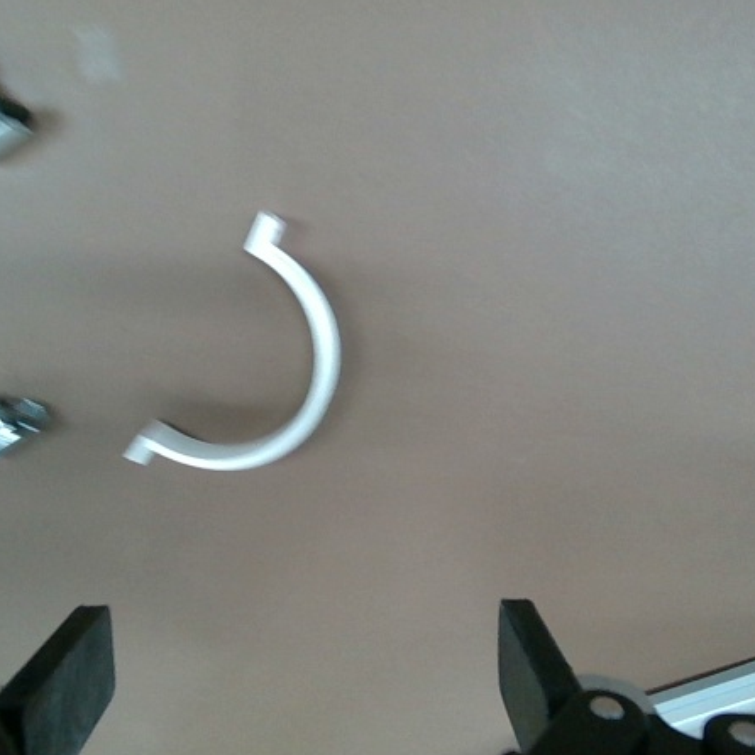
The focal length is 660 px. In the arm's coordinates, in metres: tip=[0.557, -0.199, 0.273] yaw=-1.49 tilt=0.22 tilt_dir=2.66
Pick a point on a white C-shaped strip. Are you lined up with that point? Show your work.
White C-shaped strip: pixel (159, 439)
Going straight down, the gripper lands at: (383, 350)
Error right in the picture ≈ -0.154 m
Error up in the picture ≈ -0.062 m
Picture right, in the arm's axes = (cos(yaw), sin(yaw)) = (cos(-1.49), sin(-1.49)) = (0.081, -0.997)
Picture up, in the arm's axes = (-sin(yaw), cos(yaw)) = (0.997, 0.081)
Move = error right · picture right + error up · picture up = -0.154 · (0.081, -0.997) + (-0.062) · (0.997, 0.081) = (-0.074, 0.149) m
Target = tip + move = (0.557, -0.199) + (-0.074, 0.149) = (0.483, -0.050) m
Length of the move = √((-0.074)² + 0.149²) = 0.166 m
Lined up (within 0.02 m)? 0.166 ≥ 0.02, so no
